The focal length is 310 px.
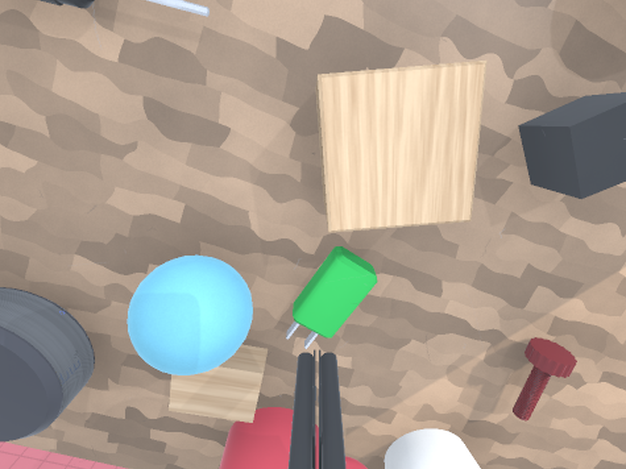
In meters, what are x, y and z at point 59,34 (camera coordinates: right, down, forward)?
(-0.111, -0.088, 0.137)

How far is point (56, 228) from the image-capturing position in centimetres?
16.9

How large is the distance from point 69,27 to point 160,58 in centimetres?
3.9

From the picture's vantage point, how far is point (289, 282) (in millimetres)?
180

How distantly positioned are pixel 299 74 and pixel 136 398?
22.8 centimetres

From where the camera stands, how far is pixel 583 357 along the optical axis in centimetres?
20.0

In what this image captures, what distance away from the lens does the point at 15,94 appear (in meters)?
0.145

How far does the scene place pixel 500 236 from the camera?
0.170 meters

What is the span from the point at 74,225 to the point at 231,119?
4.11 inches

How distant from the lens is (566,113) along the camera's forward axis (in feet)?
0.440

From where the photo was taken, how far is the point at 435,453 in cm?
20.3

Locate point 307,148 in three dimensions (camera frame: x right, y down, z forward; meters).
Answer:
(-0.002, -0.043, 0.154)

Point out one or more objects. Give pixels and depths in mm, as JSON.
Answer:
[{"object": "cube", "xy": [399, 145], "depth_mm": 102}, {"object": "ball", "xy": [190, 315], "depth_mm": 127}, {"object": "plug", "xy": [332, 294], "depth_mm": 161}, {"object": "block", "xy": [222, 387], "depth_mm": 181}, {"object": "bolt", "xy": [546, 365], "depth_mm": 176}]

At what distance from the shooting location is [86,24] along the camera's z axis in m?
0.136
